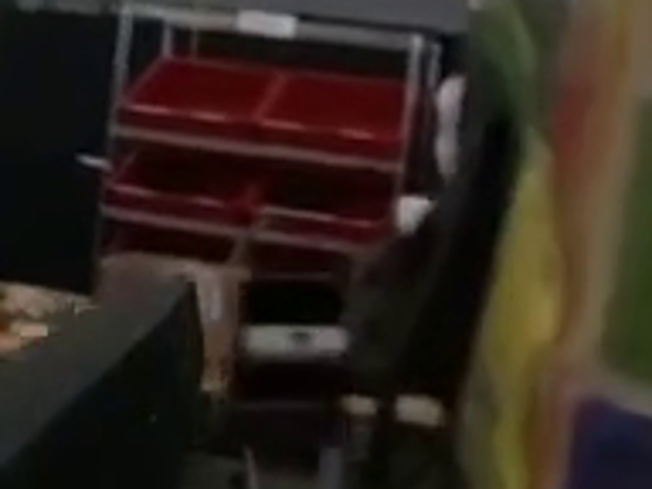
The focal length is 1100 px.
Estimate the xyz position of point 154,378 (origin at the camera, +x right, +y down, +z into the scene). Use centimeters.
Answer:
(-1.4, 1.1, 9.3)

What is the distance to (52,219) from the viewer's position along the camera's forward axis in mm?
4441

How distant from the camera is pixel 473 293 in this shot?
0.923ft

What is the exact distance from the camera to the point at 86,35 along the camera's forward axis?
15.179 ft

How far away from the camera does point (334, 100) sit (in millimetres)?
4391

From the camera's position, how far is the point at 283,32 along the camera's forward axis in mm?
4643

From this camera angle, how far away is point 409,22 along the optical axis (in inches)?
181.20

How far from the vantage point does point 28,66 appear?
459.8cm

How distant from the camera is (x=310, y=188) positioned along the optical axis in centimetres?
430.9

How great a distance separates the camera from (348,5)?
463.2 centimetres
